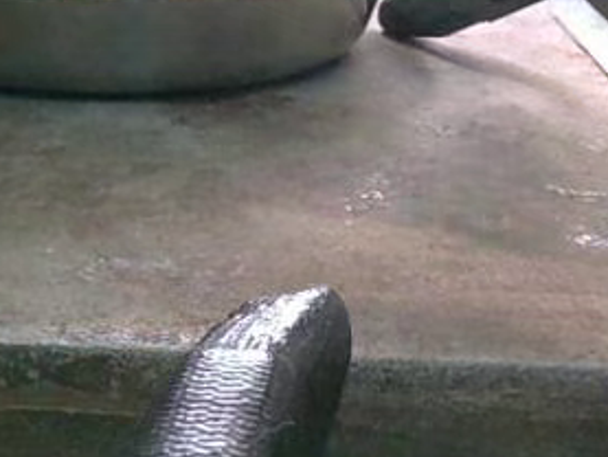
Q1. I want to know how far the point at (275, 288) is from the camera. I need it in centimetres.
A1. I'd estimate 15.6 centimetres.

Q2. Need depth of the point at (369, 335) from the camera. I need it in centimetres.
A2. The point at (369, 335) sits about 14.2 centimetres away.

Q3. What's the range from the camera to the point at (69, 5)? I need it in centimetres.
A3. Approximately 21.4 centimetres.

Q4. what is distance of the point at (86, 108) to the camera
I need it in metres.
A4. Roughly 0.238 metres.

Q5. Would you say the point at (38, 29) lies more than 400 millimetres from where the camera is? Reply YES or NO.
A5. NO.

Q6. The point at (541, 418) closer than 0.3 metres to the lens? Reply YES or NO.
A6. YES.

